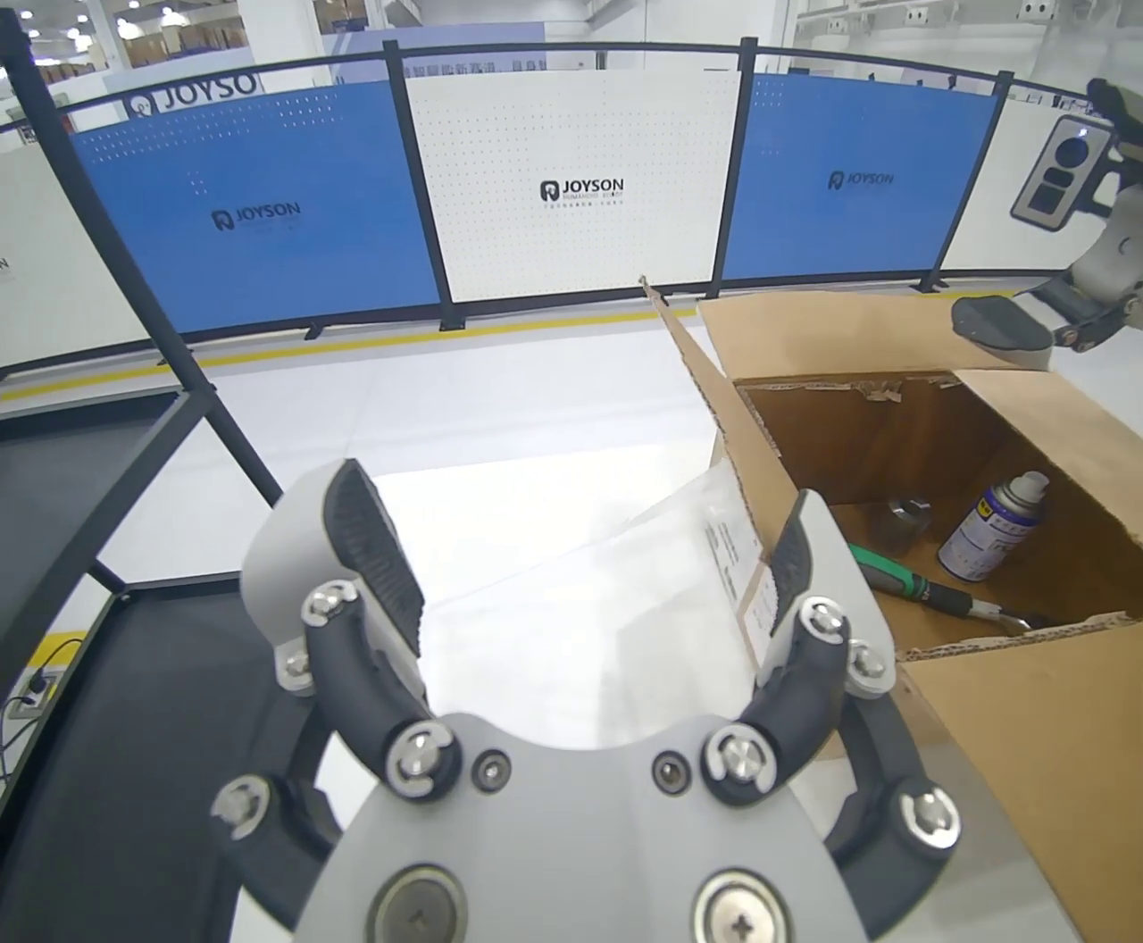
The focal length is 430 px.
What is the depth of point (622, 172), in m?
2.02
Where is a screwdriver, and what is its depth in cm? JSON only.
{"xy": [882, 574], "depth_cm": 36.0}
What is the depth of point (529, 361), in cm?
203.7
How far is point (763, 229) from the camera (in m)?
2.32
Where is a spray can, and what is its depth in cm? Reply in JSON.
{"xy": [1005, 512], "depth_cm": 31.9}
